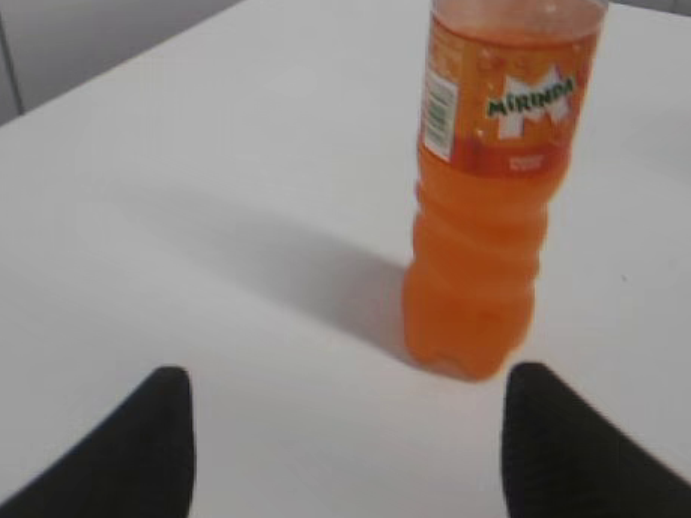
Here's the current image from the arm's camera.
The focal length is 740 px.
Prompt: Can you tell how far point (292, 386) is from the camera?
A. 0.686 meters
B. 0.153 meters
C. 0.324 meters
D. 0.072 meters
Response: C

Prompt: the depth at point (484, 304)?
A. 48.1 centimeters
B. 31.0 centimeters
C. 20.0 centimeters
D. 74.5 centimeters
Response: B

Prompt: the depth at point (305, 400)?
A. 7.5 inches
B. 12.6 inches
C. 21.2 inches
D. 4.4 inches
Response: B

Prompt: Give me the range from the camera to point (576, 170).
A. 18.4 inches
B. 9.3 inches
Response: A

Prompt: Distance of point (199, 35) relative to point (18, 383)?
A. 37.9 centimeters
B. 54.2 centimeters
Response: A

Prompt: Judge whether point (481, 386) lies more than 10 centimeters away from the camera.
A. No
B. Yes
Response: B

